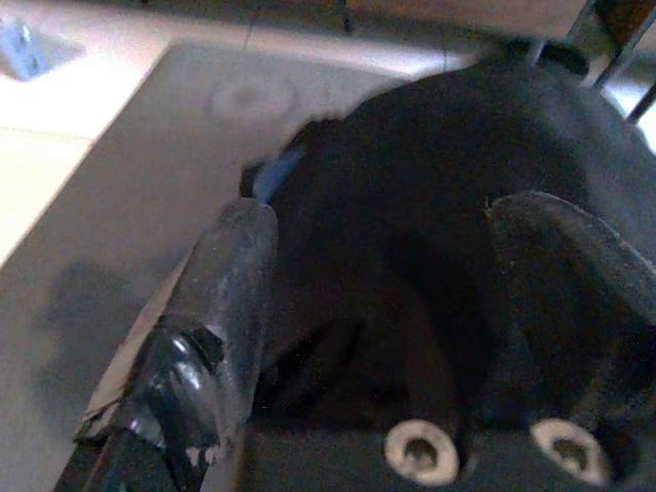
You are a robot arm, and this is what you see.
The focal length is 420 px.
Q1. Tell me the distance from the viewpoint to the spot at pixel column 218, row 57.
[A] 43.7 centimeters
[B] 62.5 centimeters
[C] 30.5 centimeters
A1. A

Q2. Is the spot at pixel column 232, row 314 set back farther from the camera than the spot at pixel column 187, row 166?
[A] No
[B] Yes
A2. A

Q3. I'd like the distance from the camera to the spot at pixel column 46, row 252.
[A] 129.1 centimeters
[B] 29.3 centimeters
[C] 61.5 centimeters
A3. B

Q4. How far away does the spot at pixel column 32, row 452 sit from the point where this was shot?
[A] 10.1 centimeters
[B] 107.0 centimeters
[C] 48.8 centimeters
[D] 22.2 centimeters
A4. D

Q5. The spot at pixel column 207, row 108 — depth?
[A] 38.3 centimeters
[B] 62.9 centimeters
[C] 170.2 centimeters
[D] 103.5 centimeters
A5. A

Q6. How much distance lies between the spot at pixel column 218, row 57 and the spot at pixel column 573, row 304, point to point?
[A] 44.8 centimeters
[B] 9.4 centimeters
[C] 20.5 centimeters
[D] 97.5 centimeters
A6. A

